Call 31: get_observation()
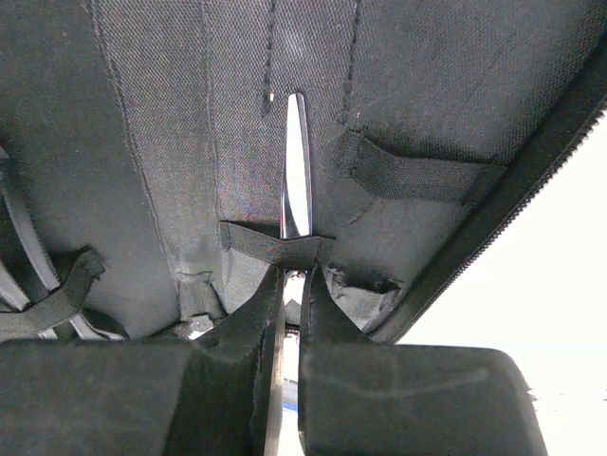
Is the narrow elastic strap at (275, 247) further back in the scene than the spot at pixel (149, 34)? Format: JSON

{"value": true}

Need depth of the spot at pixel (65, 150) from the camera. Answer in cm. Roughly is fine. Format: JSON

{"value_cm": 12}

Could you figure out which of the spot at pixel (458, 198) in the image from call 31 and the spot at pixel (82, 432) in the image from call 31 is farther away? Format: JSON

{"value": "spot at pixel (458, 198) in the image from call 31"}

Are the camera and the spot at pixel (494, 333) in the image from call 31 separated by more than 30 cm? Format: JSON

{"value": false}

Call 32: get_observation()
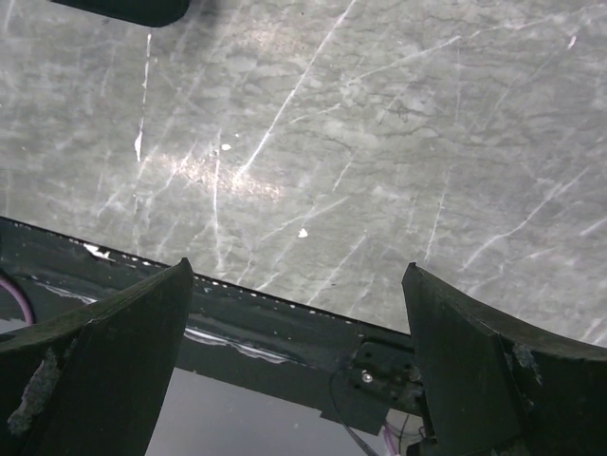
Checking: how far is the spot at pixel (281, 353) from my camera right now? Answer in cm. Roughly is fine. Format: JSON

{"value_cm": 39}

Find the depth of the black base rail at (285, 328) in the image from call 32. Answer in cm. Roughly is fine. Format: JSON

{"value_cm": 39}

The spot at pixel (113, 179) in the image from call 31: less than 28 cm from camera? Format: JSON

{"value": true}

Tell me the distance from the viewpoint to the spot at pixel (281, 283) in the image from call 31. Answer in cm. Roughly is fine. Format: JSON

{"value_cm": 12}

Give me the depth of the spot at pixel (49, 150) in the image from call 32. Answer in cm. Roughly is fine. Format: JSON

{"value_cm": 37}

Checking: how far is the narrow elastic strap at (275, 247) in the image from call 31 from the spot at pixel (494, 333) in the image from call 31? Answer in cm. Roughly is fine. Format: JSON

{"value_cm": 12}

